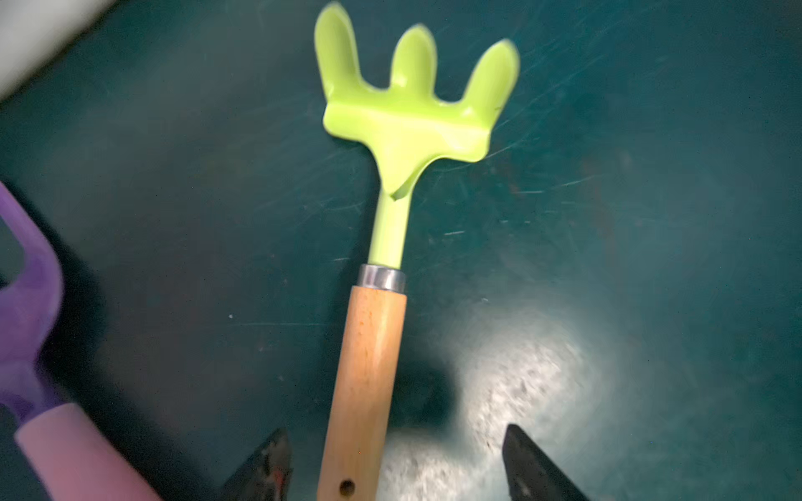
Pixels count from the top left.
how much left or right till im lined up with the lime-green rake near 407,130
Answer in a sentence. The left/right gap between the gripper fingers and the lime-green rake near 407,130 measures 4 millimeters right.
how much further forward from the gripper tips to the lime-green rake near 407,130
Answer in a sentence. Projected onto the approach axis, the distance from the fingertips to the lime-green rake near 407,130 comes to 66 millimeters.
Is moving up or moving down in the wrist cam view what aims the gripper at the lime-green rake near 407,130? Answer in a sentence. Seen from the hand camera, aiming at the lime-green rake near 407,130 calls for a shift up.
